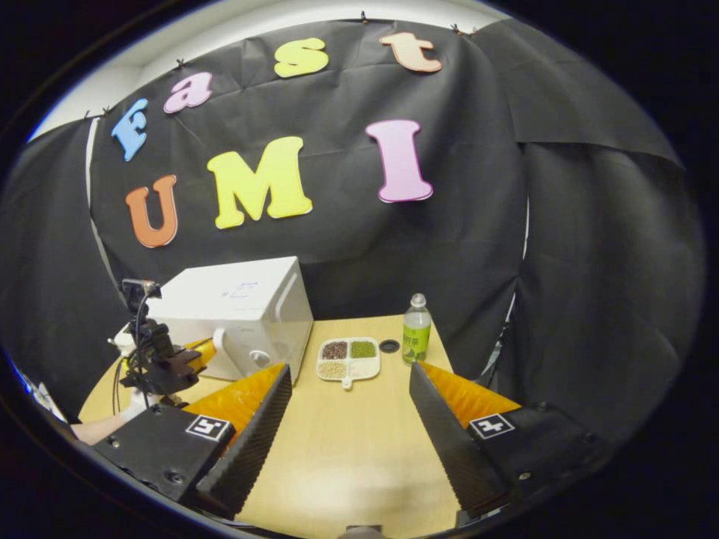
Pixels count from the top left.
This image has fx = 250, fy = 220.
distance camera the spot at column 542, row 252
=> 66.2 cm
distance camera the spot at column 526, row 291
=> 78.5 cm
distance camera the spot at column 431, row 121
=> 58.9 cm
distance camera the spot at column 373, row 455
=> 31.4 cm
